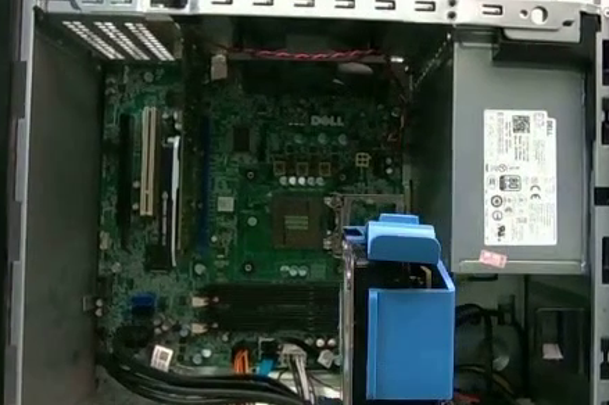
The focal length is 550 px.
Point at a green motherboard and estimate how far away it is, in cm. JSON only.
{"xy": [237, 172], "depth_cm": 44.5}
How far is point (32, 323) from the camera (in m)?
0.338
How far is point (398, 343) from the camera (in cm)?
12.5
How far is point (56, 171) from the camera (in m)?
0.361
